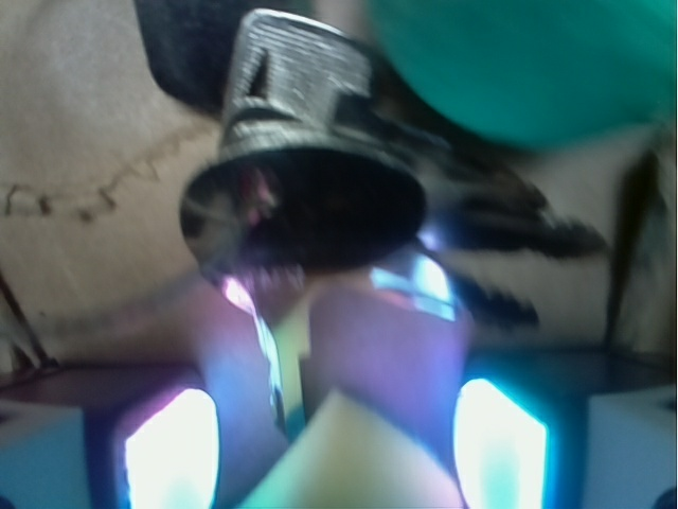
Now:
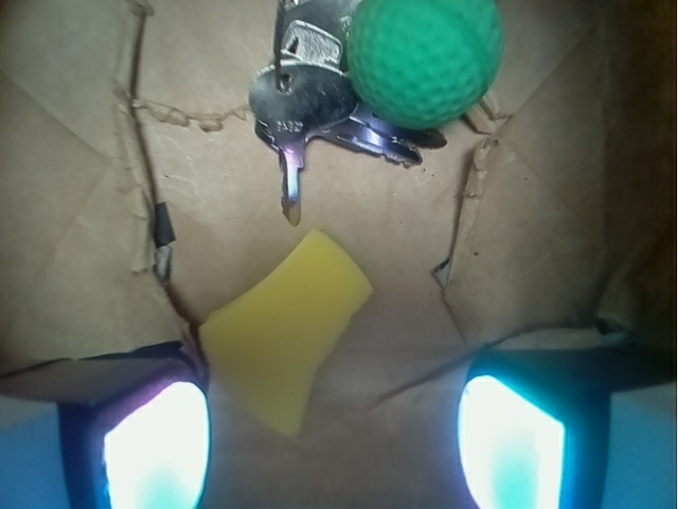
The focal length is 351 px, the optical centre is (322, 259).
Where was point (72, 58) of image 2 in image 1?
out of view
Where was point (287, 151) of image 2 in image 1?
moved
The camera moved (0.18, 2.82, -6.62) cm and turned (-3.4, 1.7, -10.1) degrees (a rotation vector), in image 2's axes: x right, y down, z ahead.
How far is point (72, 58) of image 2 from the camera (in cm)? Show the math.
In image 1: out of view, so can't triangulate
Depth by eye ≈ 10.3 cm
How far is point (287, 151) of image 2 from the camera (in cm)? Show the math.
In image 1: it moved, so can't triangulate
Depth by eye ≈ 11.4 cm
